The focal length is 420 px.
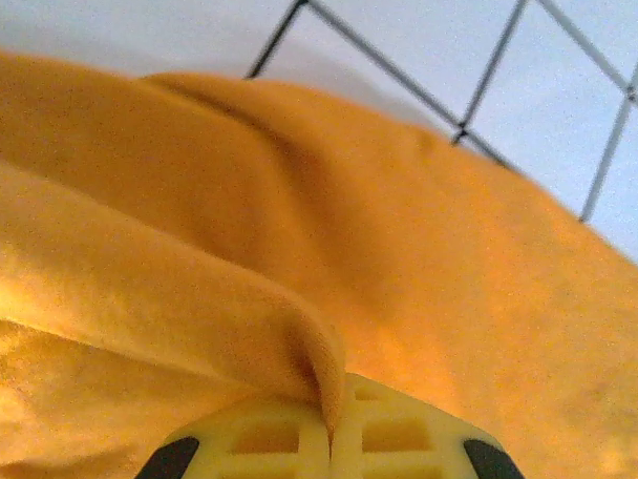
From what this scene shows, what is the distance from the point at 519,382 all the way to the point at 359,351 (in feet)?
0.355

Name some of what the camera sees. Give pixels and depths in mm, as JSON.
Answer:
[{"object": "orange cloth", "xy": [406, 251], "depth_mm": 170}]

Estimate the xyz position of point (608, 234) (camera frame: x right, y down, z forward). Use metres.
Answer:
(0.177, -0.003, 0.251)

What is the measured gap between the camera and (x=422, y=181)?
185mm

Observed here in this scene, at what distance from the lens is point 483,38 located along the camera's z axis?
219 millimetres

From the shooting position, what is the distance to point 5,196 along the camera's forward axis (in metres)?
0.104

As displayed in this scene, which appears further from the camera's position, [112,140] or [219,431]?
[112,140]

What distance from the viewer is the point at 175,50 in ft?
0.525

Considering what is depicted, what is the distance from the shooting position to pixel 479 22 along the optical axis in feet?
0.715

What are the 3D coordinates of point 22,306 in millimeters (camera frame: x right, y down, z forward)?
(-73, 16, 101)

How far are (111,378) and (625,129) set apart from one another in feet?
1.022

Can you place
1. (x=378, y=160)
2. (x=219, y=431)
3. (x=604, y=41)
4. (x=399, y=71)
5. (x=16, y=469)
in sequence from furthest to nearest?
(x=604, y=41) > (x=399, y=71) > (x=378, y=160) > (x=16, y=469) > (x=219, y=431)

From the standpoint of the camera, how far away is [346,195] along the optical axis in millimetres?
159

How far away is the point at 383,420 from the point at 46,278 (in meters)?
0.084

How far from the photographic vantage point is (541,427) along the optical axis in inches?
8.69

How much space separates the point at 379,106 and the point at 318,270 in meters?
0.086

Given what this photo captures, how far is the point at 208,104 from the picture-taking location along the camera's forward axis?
0.488 ft
